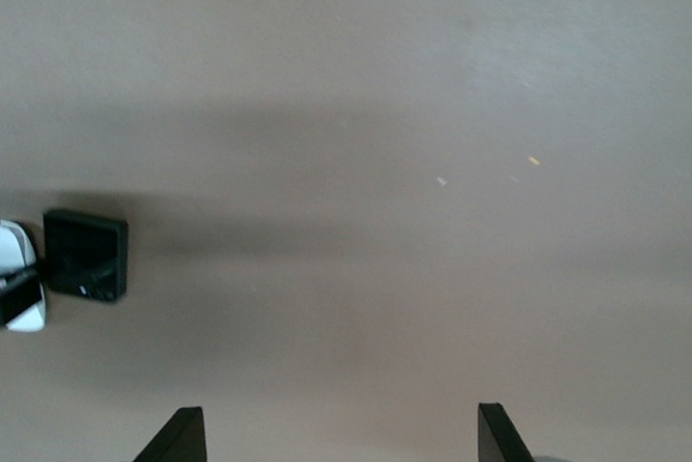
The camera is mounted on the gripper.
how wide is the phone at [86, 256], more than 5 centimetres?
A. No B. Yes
B.

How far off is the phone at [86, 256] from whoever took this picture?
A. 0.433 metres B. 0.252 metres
A.

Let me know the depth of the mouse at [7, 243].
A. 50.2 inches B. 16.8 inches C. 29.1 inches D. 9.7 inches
B.

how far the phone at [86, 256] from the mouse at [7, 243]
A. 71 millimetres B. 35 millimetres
A.

